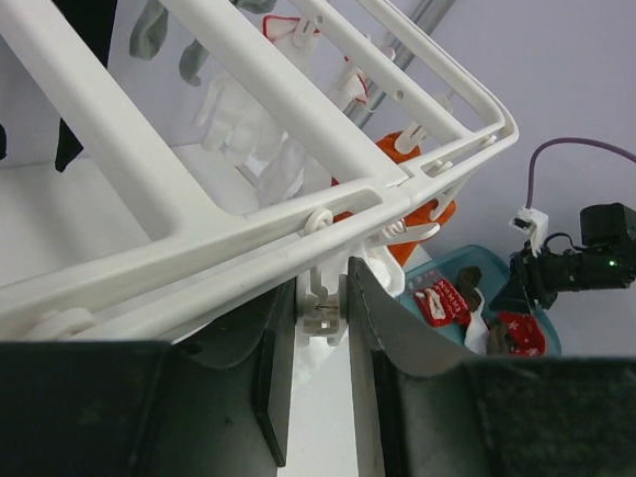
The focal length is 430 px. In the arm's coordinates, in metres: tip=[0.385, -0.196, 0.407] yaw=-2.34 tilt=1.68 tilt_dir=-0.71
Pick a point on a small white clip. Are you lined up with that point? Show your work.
Small white clip: at (324, 318)
Going straight down, the gripper lands at: (320, 269)
Error right in the image ≈ -0.003 m
Error up in the image ≈ -0.025 m
Image right, in the arm's axes = (cos(yaw), sin(yaw)) = (cos(-2.34), sin(-2.34)) = (-0.696, -0.718)
Image up, in the arm's axes = (-sin(yaw), cos(yaw)) = (0.718, -0.696)
Move = error right × image right + error up × image up = -0.003 × (-0.696, -0.718) + (-0.025) × (0.718, -0.696) = (-0.016, 0.020) m
Target = tip + move = (0.385, -0.196) + (-0.016, 0.020) = (0.369, -0.176) m
Length of the move = √((-0.016)² + 0.020²) = 0.026 m
Lined up (within 0.02 m)? 0.026 ≥ 0.02, so no
